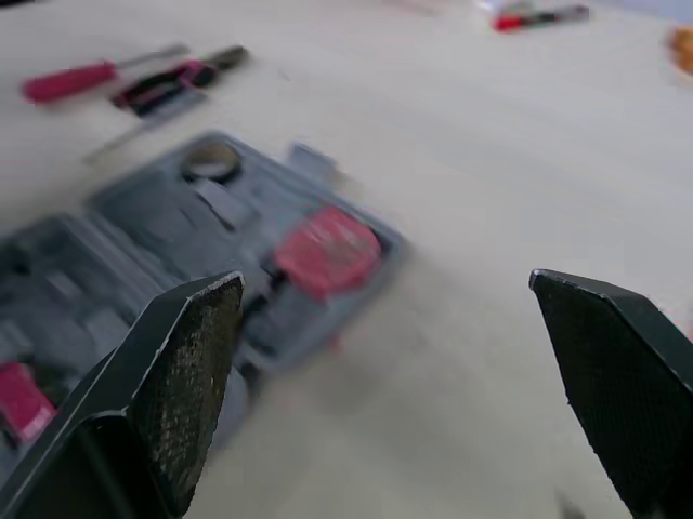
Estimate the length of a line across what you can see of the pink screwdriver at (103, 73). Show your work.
Physical size ≈ 19.1 cm
Opposite edges: (25, 95), (189, 49)
Size in pixels = sqrt((189 - 25)^2 + (95 - 49)^2) = 170 px
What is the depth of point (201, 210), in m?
0.306
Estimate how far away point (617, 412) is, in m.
0.070
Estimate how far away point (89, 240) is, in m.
0.278
